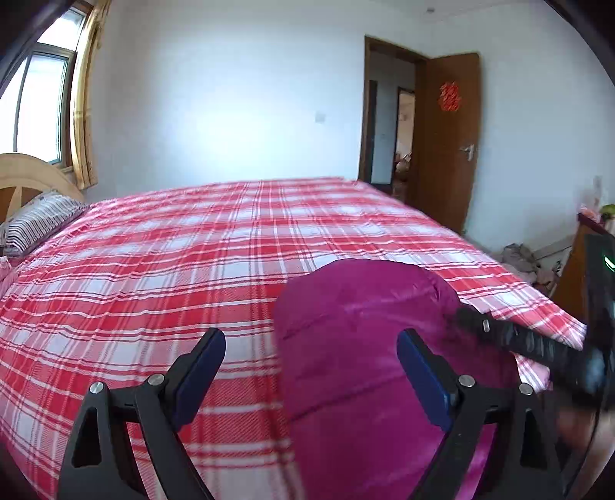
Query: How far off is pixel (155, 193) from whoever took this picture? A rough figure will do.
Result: Approximately 3 ft.
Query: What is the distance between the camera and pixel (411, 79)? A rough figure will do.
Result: 10 ft or so.
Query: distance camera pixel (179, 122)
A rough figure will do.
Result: Roughly 5 ft.
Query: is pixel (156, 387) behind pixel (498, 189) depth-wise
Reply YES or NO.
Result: NO
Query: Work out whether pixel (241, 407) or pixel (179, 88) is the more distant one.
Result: Probably pixel (179, 88).
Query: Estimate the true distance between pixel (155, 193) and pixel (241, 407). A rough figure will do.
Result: Just about 4 ft.
